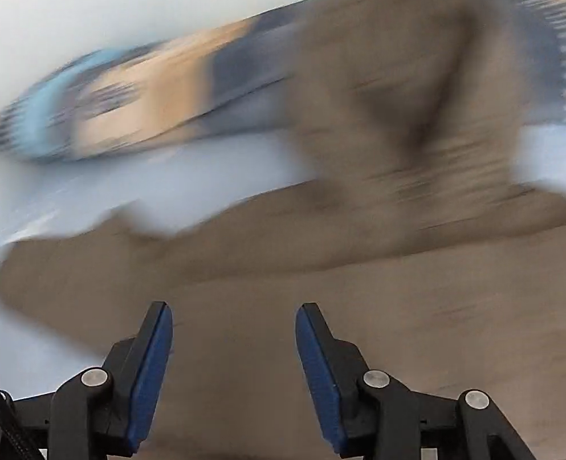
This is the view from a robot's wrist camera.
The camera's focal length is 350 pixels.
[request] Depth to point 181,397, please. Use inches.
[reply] 8.8 inches
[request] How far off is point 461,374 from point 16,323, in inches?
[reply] 22.1 inches
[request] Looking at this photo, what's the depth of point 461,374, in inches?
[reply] 7.3 inches
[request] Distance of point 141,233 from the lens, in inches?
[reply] 15.1 inches
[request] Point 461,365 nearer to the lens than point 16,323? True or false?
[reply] True
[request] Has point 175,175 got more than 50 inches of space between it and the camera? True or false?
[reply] False
